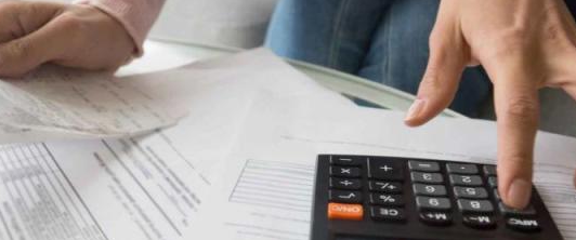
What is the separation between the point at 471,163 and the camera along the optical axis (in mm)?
360

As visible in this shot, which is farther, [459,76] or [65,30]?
[65,30]

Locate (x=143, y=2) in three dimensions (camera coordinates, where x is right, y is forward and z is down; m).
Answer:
(-0.13, 0.56, -0.10)

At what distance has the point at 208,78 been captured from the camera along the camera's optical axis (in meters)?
0.52

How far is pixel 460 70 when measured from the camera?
393 mm

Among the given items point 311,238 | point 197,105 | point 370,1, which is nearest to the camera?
point 311,238

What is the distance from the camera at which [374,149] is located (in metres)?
0.41

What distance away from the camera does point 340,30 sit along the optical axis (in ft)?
2.27

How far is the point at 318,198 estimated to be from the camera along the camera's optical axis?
1.06 ft

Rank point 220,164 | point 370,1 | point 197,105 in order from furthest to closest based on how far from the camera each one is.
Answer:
point 370,1, point 197,105, point 220,164

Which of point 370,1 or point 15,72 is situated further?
point 370,1

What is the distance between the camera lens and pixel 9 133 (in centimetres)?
36

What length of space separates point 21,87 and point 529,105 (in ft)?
1.09

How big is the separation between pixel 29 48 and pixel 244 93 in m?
0.16

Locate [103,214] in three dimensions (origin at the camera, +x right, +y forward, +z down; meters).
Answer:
(-0.10, 0.34, 0.05)

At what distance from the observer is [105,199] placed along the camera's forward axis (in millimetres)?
352

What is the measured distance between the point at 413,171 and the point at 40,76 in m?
0.29

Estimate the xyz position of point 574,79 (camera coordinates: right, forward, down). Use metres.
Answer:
(0.16, 0.35, -0.02)

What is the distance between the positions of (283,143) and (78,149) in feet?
0.43

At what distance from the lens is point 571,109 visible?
0.65 meters

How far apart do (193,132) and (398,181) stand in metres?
0.16

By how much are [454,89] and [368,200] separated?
103mm
